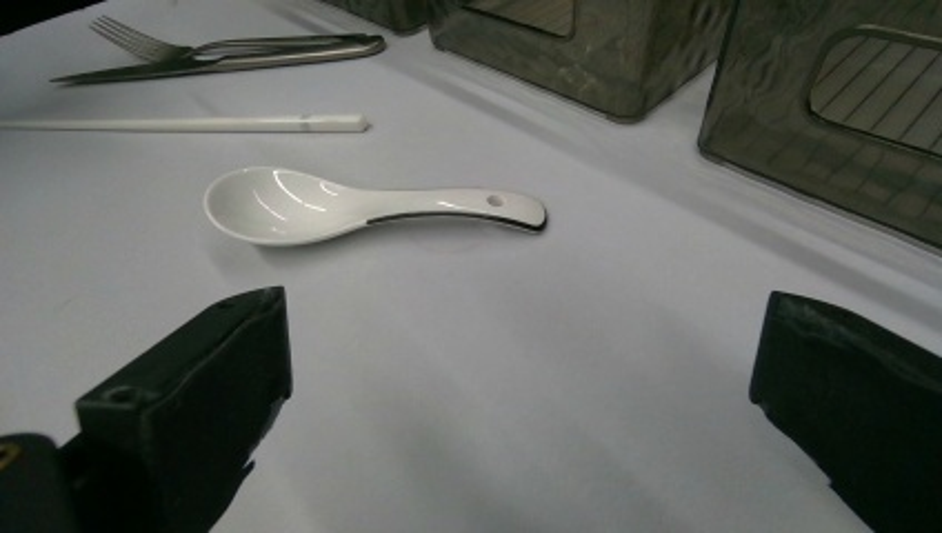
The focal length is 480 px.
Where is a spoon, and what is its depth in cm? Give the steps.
Position in the image: (272, 205)
Endpoints: (205, 206), (540, 206)
Size in pixels = 540 - 205 = 335 px
Real size ≈ 13.1 cm
Distance = focal length × real size / size in pixels = 480 × 13.1 / 335 = 18.8 cm
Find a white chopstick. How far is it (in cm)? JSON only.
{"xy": [305, 123], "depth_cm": 25.5}
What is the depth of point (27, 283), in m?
0.210
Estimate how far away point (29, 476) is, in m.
0.047
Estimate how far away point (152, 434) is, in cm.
5.0
